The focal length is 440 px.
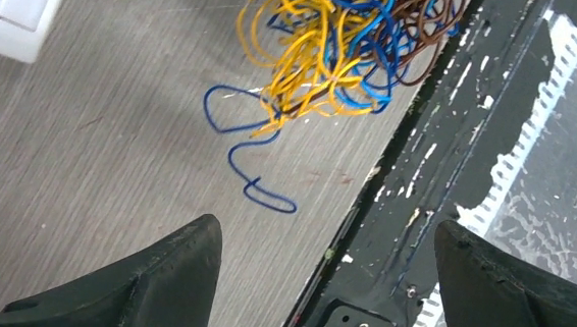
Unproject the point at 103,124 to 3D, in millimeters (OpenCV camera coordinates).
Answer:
(-107, -23, 270)

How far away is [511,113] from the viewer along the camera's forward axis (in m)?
0.371

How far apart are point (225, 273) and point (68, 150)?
0.128 meters

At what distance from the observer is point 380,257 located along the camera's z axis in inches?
14.05

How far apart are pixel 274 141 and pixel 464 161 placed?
0.170m

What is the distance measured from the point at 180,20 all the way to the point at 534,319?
0.253m

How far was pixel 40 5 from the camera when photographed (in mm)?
217

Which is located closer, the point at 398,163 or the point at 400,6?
the point at 400,6

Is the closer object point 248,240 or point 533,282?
point 533,282

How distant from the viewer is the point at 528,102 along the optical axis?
0.374m

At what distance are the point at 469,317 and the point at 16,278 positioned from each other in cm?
26.5

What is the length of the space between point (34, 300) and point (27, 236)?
8.51 inches

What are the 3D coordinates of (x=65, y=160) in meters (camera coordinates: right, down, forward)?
(-0.128, -0.002, 0.267)

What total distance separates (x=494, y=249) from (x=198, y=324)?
0.272 ft

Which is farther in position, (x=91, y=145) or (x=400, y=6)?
(x=91, y=145)

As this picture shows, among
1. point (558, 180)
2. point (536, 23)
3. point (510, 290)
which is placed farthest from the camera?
point (558, 180)

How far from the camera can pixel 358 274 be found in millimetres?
354

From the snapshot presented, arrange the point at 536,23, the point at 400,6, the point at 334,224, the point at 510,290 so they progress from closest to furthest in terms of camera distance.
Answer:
the point at 510,290
the point at 400,6
the point at 334,224
the point at 536,23

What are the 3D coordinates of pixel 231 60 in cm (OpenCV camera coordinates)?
(-3.5, -6.5, 28.6)

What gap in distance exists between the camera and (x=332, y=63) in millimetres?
172

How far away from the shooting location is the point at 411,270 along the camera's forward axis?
1.210ft

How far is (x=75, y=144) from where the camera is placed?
26.7 cm

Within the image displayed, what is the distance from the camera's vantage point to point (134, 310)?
0.285 ft
